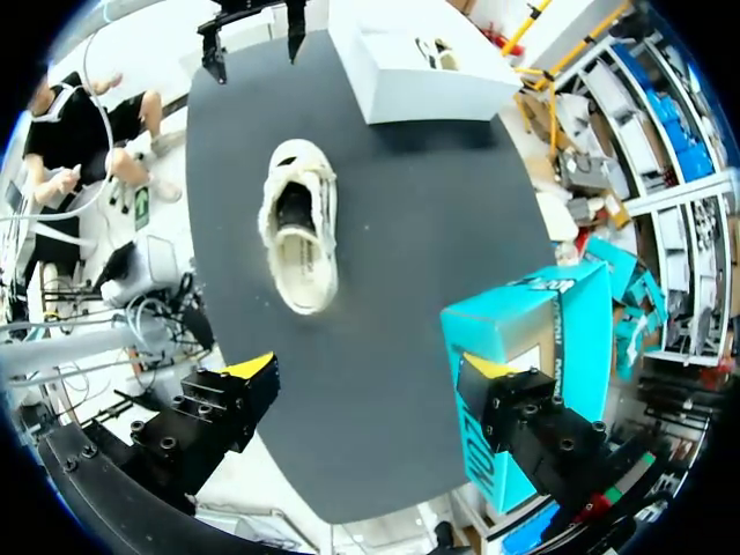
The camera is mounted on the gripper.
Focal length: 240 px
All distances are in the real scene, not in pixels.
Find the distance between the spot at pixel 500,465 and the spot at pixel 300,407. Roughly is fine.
My estimate is 13 inches.
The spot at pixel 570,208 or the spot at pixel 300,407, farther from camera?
The farther one is the spot at pixel 570,208.
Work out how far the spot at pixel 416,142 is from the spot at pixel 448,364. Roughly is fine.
Roughly 16 inches in a straight line.
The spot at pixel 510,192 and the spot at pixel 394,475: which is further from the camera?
The spot at pixel 510,192 is the more distant one.
